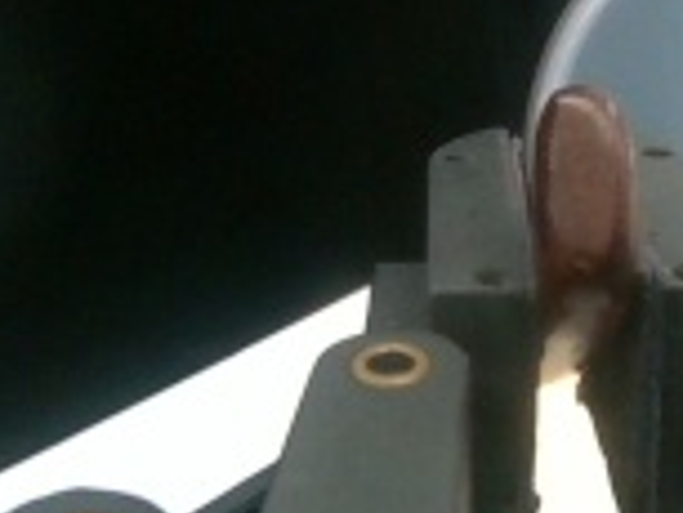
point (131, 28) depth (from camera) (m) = 1.29
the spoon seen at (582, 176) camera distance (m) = 0.09
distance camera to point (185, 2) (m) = 1.32
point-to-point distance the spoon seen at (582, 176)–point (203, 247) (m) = 1.36
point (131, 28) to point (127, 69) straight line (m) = 0.05
